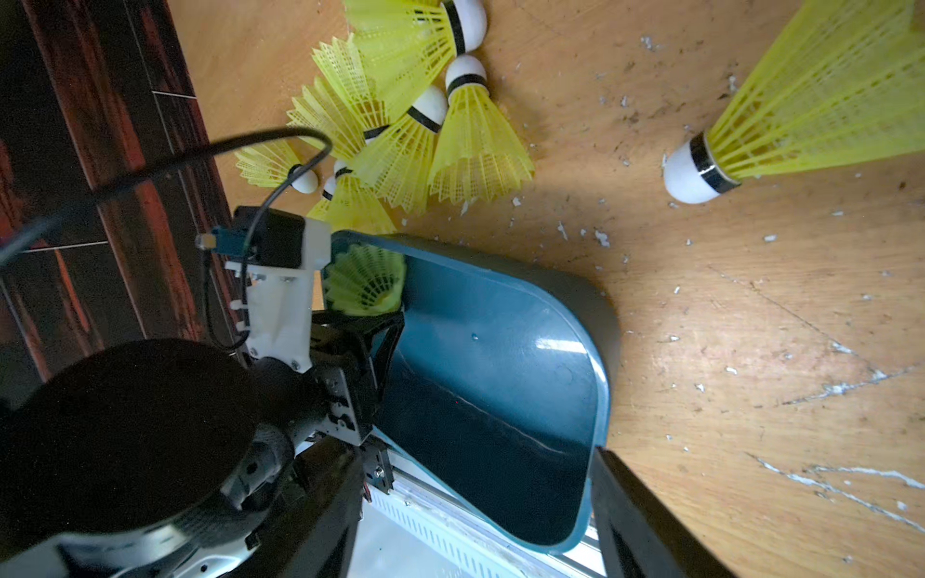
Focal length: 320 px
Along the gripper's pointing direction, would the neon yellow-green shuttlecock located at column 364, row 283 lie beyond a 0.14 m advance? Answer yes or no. Yes
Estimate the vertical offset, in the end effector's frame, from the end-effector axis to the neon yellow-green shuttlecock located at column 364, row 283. 0.032 m down
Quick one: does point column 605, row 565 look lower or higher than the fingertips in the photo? Lower
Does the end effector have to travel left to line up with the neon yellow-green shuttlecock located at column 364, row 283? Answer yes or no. Yes
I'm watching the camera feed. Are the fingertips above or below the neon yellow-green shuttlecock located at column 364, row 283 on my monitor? Below
